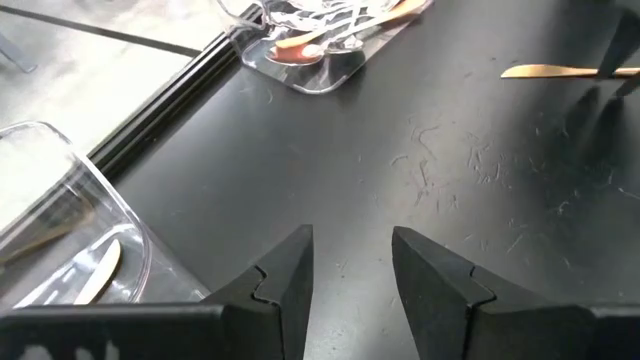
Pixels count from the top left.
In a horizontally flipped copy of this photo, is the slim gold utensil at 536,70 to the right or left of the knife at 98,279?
left
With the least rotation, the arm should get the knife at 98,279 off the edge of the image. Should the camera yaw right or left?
right
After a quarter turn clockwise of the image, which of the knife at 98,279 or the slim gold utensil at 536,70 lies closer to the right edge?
the slim gold utensil
